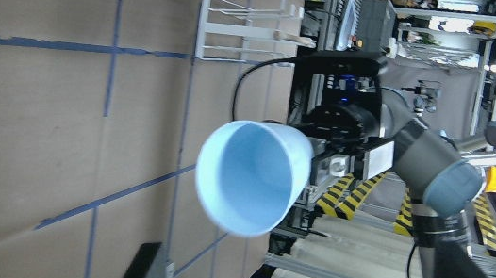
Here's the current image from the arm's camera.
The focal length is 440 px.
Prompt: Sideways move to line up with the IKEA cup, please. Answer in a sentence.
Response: The sideways correction needed to align the end effector with the IKEA cup is 2.4 cm left.

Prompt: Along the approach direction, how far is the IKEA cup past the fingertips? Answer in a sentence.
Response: The along-axis distance from the fingertips to the IKEA cup works out to 19.5 cm.

